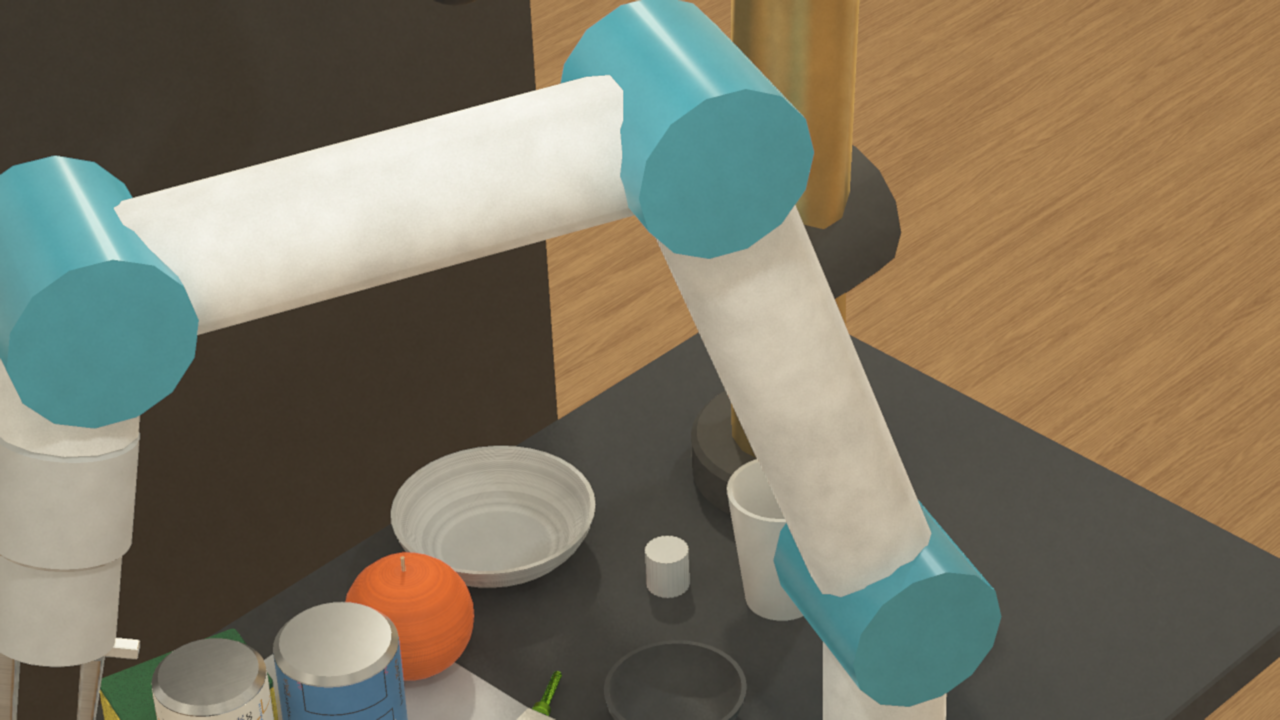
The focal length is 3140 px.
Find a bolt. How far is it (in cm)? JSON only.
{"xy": [548, 695], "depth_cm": 194.7}
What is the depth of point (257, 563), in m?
2.41
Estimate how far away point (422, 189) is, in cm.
146.8
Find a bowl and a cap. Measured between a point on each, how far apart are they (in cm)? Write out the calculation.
Bowl: at (495, 513), depth ≈ 210.4 cm
Cap: at (667, 566), depth ≈ 201.8 cm
Gap across the image ≈ 11.8 cm
Depth gap = 210.4 - 201.8 = 8.6 cm
Distance = √(gap across the image² + depth gap²) = √(11.8² + 8.6²) = 14.6 cm
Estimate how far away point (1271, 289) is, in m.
3.51
